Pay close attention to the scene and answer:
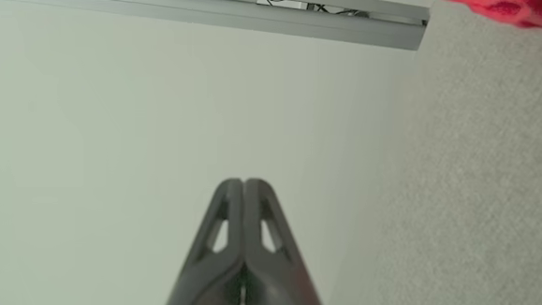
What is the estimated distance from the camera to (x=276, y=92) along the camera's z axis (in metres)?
0.741

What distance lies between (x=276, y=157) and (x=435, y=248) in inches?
20.72

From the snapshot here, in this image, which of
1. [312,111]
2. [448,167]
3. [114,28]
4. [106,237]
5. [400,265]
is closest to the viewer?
[448,167]

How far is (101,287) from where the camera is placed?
991 millimetres

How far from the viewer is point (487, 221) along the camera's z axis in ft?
0.806

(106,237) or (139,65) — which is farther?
(106,237)

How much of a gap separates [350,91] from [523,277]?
1.823 feet

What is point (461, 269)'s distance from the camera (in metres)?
0.263

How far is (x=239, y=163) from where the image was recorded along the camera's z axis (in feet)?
2.682

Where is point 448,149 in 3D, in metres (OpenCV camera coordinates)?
(0.114, -0.002, 0.300)

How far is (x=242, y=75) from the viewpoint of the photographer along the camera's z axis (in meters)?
0.725

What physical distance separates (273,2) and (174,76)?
0.190 m

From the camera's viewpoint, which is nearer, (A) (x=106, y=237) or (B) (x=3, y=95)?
(B) (x=3, y=95)

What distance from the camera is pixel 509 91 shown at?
243 mm

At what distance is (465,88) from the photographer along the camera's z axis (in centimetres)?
29.2

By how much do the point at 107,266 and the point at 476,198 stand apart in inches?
33.91

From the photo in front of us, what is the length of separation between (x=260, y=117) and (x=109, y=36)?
0.875 ft

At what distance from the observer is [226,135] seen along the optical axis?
783mm

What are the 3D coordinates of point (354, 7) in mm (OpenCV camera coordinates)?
(119, -210, 676)

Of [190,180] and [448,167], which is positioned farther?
[190,180]

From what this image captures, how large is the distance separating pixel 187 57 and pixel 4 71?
0.296 metres

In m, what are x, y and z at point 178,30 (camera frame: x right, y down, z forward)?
(-0.138, -0.182, 0.681)

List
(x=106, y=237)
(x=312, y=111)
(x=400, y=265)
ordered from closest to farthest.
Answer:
(x=400, y=265) → (x=312, y=111) → (x=106, y=237)
